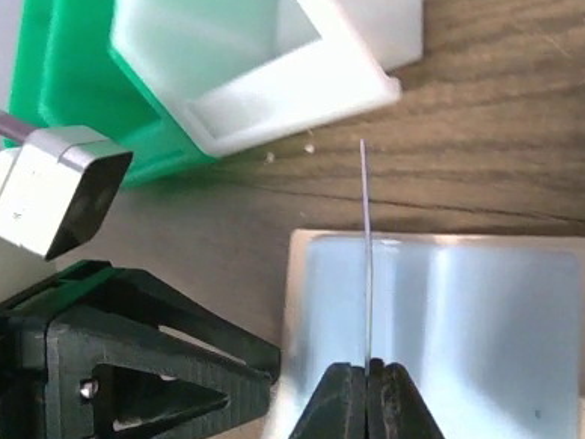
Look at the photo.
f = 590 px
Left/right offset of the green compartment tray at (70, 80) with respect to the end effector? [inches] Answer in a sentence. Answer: To line the gripper up with the green compartment tray at (70, 80), it needs to move 6.9 in to the left.
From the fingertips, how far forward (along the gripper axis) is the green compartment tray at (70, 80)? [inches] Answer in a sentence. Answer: Projected onto the approach axis, the distance from the fingertips to the green compartment tray at (70, 80) comes to 10.5 in.
